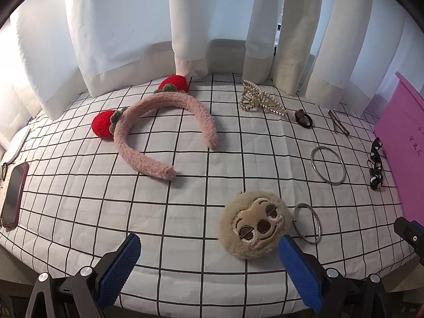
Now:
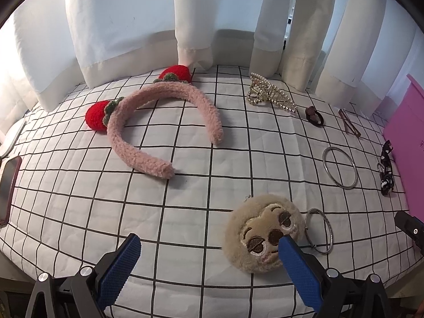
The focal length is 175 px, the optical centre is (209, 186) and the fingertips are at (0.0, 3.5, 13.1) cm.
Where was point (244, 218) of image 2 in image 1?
[236, 210]
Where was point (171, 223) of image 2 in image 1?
[175, 218]
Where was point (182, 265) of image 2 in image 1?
[184, 255]
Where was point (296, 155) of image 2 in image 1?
[285, 156]
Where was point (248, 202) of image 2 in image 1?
[239, 197]
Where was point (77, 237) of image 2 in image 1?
[88, 234]
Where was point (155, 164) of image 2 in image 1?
[159, 167]
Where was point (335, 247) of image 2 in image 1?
[323, 238]
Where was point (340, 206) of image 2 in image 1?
[327, 200]
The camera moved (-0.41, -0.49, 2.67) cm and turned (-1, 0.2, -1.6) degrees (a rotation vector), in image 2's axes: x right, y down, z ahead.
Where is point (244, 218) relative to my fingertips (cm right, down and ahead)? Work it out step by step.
Same point in image 1: (236, 210)
Lens distortion: small
With the camera's turn undone = (236, 210) rotated by (1, -0.2, 1.6) degrees = (235, 208)
Disparity in y = 208 - 218 = -10 px
Pixels from centre = 208 - 186 = 22 px
Depth = (focal length * move down - pixels from centre * move ahead) / disparity = (175 * (-0.49) - 22 * 2.67) / (-10) = (-85.75 - 58.74) / (-10) = -144.49 / (-10) = 14.4 cm
Right of the camera = (x - centre x) * depth / focal length = (244 - 209) * 14.4 / 175 = 2.9 cm
Down from the camera = (y - centre y) * depth / focal length = (218 - 186) * 14.4 / 175 = 2.6 cm
From the fingertips = (right, down, depth) - fingertips = (2.9, 2.6, 14.4) - (0.0, 3.5, 13.1) = (2.9, -0.9, 1.3) cm
Between the fingers? maybe
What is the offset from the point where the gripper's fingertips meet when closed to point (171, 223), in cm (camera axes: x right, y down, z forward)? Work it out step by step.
Same point in image 1: (175, 218)
Lens distortion: small
With the camera's turn undone = (175, 218) rotated by (1, -0.2, 1.6) degrees = (174, 214)
Disparity in y = 214 - 223 = -9 px, too small to triangulate
Estimated depth ≈ 17.2 cm
Right of the camera ≈ -3.8 cm
Down from the camera ≈ 3.8 cm
From the fingertips = (right, down, depth) - fingertips = (-3.8, 3.8, 17.2) - (0.0, 3.5, 13.1) = (-3.8, 0.3, 4.1) cm
Between the fingers? no
